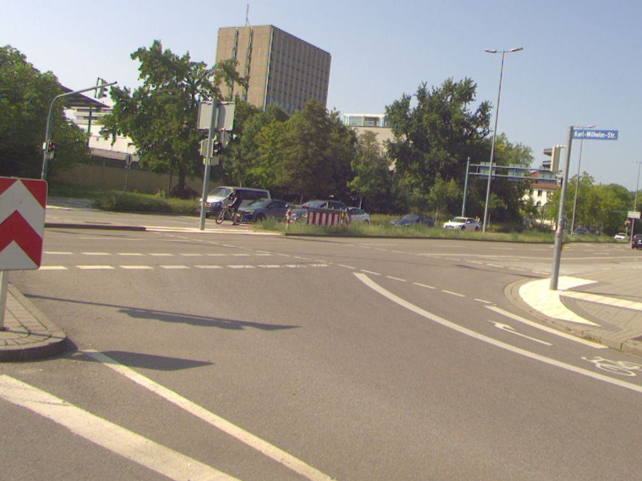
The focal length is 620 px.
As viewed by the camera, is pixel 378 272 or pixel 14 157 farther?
pixel 14 157

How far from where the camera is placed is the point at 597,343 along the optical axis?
355 inches

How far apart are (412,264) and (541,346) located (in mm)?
7687

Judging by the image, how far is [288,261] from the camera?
44.9 ft

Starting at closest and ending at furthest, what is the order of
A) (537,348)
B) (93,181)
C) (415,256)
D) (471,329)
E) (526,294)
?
(537,348), (471,329), (526,294), (415,256), (93,181)

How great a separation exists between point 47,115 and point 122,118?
506 inches

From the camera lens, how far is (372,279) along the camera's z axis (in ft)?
40.7

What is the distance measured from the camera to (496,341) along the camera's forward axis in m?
8.19

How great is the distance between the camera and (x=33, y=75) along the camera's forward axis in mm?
34240

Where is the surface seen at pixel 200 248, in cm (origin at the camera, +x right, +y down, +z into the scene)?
(-290, 17, 1525)

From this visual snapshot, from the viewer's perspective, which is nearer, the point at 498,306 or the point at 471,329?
the point at 471,329

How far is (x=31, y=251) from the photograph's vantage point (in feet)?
18.1

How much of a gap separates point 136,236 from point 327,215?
36.0 ft

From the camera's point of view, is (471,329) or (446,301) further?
(446,301)

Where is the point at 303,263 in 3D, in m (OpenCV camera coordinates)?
(-0.37, 0.48, 13.66)

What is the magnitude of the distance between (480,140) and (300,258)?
6732 centimetres

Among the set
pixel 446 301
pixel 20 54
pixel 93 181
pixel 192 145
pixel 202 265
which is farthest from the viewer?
pixel 93 181

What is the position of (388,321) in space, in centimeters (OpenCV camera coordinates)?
(93, 108, 857)

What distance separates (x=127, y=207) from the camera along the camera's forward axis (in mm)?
34414

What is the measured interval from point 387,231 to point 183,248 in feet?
52.5

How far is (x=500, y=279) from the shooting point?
576 inches

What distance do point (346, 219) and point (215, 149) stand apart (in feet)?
25.2

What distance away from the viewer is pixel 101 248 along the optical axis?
13020 millimetres
